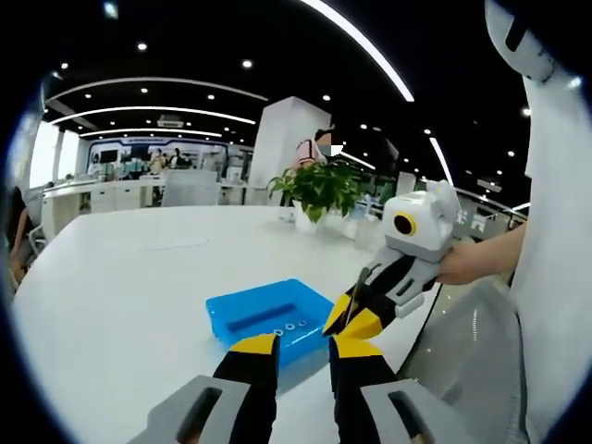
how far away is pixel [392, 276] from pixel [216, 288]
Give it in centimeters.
approximately 31.7 centimeters
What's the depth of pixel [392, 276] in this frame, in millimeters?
approximately 203 millimeters
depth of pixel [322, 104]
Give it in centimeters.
approximately 292.6 centimeters
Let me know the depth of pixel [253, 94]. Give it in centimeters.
approximately 274.8 centimeters
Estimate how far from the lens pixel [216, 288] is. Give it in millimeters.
approximately 352 millimeters
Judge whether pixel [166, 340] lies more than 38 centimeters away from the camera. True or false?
false
